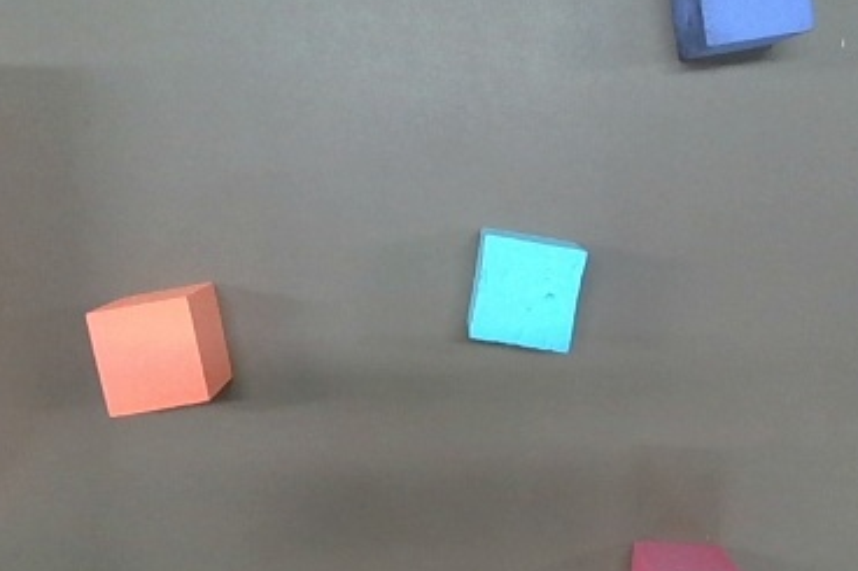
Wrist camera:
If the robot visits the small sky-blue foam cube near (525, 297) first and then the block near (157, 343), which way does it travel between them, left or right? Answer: left
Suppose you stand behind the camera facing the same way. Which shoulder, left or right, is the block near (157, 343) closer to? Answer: left
